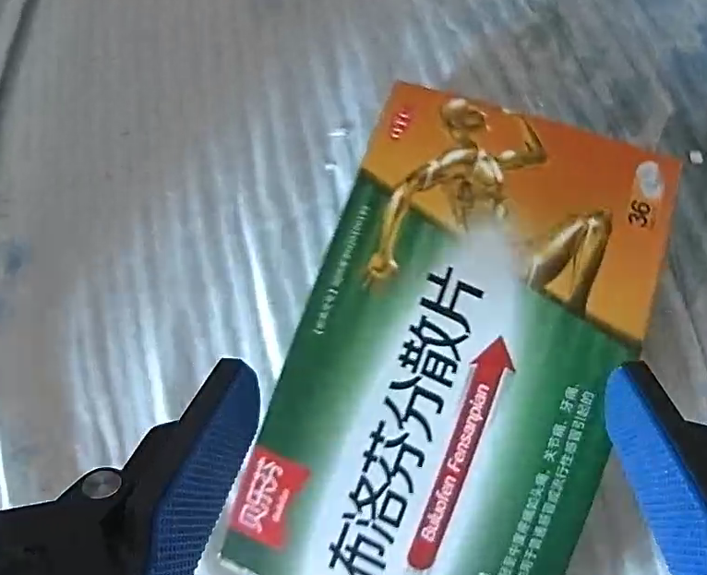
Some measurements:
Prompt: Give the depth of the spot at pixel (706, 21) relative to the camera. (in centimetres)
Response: 15.3 cm

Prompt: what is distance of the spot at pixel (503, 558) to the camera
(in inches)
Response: 4.4 in

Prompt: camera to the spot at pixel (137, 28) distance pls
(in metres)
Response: 0.205 m

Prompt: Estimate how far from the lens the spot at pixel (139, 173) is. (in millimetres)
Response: 188 mm

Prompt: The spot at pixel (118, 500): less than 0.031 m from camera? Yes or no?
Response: no

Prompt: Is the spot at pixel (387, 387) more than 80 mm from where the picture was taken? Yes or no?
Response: yes

